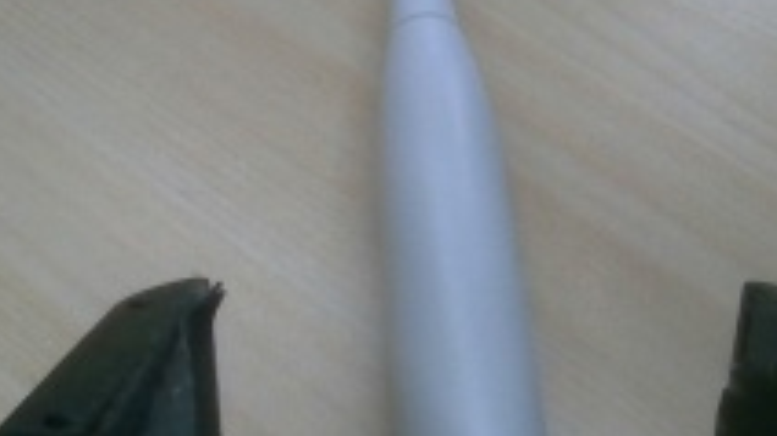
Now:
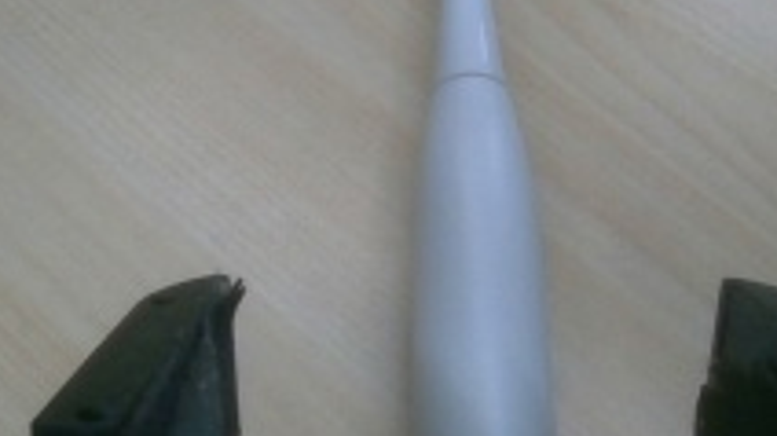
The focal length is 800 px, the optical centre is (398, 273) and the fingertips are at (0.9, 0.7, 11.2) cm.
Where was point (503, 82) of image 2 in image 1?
[455, 21]
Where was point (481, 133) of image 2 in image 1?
[437, 73]
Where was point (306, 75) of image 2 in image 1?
[265, 39]
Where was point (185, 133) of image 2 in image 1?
[150, 99]
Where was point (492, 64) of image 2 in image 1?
[443, 4]
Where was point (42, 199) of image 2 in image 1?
[11, 168]
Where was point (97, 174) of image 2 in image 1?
[65, 141]
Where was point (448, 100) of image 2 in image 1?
[402, 44]
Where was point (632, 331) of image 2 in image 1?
[604, 252]
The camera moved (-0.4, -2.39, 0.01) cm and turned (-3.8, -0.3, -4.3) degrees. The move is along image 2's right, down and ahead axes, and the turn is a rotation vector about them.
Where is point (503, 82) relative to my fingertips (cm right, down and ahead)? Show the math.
Same point in image 1: (455, 21)
Lens distortion: small
With the camera's turn undone = (455, 21) rotated by (3.8, 0.3, 4.3) degrees = (482, -33)
Parallax in y = -33 - 82 = -115 px
Pixels from centre = -33 - 273 = -306 px
Depth = (focal length * move down - pixels from centre * move ahead) / parallax = (800 * (-2.39) - (-306) * 0.01) / (-115) = (-1912 - (-3.06)) / (-115) = -1908.94 / (-115) = 16.6 cm
Right of the camera = (x - centre x) * depth / focal length = (503 - 398) * 16.6 / 800 = 2.2 cm
Down from the camera = (y - centre y) * depth / focal length = (82 - 273) * 16.6 / 800 = -4.0 cm
From the fingertips = (right, down, depth) - fingertips = (2.2, -4.0, 16.6) - (0.9, 0.7, 11.2) = (1.3, -4.7, 5.4) cm
Between the fingers? no
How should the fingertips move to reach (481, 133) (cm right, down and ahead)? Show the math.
Same point in image 1: (437, 73)
Lens distortion: small
With the camera's turn undone = (437, 73) rotated by (3.8, 0.3, 4.3) degrees = (459, 19)
Parallax in y = 19 - 133 = -114 px
Pixels from centre = 19 - 273 = -254 px
Depth = (focal length * move down - pixels from centre * move ahead) / parallax = (800 * (-2.39) - (-254) * 0.01) / (-114) = (-1912 - (-2.54)) / (-114) = -1909.46 / (-114) = 16.7 cm
Right of the camera = (x - centre x) * depth / focal length = (481 - 398) * 16.7 / 800 = 1.7 cm
Down from the camera = (y - centre y) * depth / focal length = (133 - 273) * 16.7 / 800 = -2.9 cm
From the fingertips = (right, down, depth) - fingertips = (1.7, -2.9, 16.7) - (0.9, 0.7, 11.2) = (0.8, -3.6, 5.5) cm
Between the fingers? no
